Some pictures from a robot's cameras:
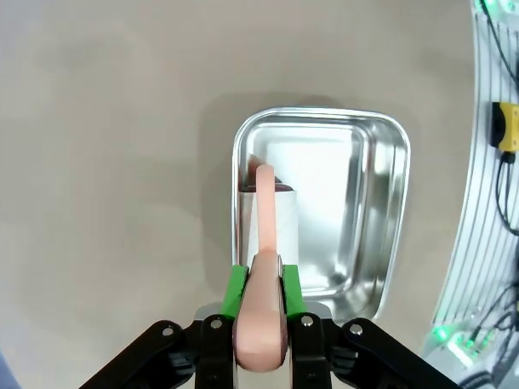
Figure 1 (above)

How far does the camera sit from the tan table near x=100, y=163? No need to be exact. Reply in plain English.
Approximately 241 millimetres.
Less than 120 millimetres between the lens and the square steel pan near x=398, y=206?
Nope
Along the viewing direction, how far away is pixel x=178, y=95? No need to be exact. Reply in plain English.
I'd estimate 233 millimetres.
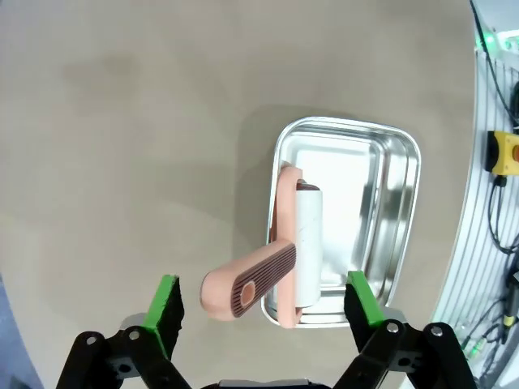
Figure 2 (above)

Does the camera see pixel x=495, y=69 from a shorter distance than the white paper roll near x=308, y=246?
Nope
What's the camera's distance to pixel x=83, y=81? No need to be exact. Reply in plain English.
Its depth is about 239 millimetres.
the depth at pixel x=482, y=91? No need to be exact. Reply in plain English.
Pixel x=482, y=91 sits about 410 millimetres away.
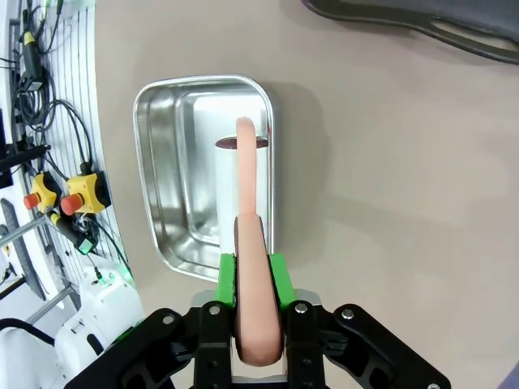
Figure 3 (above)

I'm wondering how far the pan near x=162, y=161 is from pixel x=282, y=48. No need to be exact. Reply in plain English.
Around 154 millimetres.
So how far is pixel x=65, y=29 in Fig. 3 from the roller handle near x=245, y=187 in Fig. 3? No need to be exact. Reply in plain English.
I'd say 619 millimetres.
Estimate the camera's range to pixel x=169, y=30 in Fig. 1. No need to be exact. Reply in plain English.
Close to 218 millimetres.
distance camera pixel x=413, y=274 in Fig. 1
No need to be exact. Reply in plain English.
It's about 299 millimetres away.
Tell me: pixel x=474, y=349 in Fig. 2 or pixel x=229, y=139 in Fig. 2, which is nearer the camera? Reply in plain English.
Should be pixel x=229, y=139 in Fig. 2.
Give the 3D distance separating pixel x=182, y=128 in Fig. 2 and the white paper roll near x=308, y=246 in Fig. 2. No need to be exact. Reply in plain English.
Approximately 152 millimetres.
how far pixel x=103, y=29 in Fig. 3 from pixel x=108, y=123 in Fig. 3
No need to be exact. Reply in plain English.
Best guess: 119 millimetres.
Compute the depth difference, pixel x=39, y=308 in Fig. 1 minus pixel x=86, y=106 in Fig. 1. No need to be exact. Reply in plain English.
Pixel x=39, y=308 in Fig. 1 is 45 millimetres farther back.
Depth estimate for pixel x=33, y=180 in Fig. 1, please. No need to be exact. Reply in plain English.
I'd say 237 millimetres.
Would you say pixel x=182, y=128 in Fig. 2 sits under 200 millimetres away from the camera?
Nope
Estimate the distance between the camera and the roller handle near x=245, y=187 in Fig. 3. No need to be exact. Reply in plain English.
The roller handle near x=245, y=187 in Fig. 3 sits about 188 millimetres away.
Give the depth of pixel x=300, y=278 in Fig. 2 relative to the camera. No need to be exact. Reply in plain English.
Looks like 231 millimetres.
